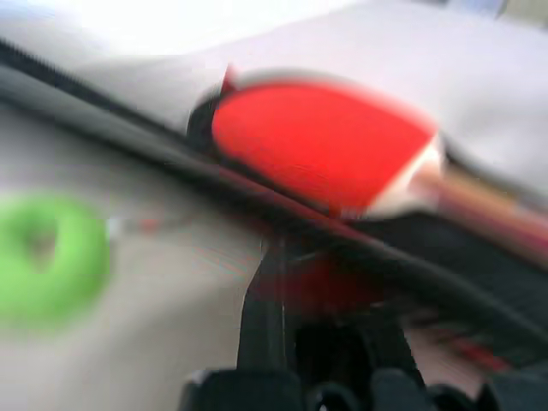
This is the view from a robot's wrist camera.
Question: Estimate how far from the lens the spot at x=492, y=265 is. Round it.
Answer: 16 cm

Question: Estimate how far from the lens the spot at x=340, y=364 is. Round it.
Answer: 7 cm

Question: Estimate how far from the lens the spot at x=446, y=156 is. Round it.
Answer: 25 cm

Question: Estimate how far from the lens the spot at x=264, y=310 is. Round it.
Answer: 7 cm

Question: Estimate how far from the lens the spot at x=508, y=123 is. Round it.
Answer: 30 cm

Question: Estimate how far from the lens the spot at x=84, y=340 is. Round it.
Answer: 14 cm

